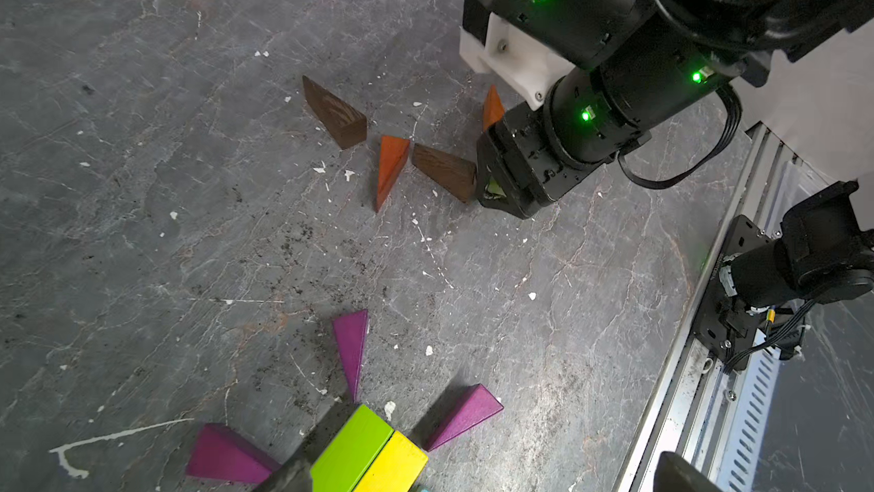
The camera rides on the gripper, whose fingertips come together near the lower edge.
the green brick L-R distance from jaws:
Left by 3.2 inches.
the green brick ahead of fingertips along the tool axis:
3.8 inches.
